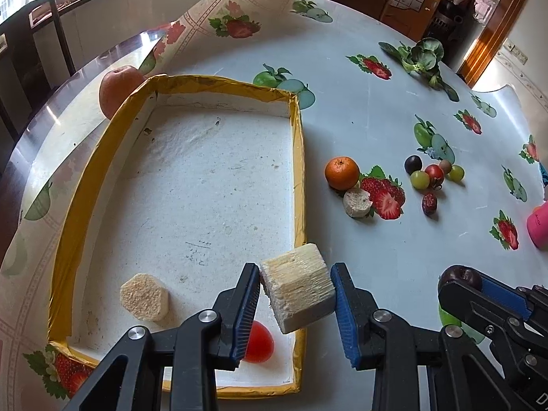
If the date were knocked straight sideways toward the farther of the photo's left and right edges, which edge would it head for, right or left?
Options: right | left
left

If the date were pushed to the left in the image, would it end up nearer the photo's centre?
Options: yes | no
yes

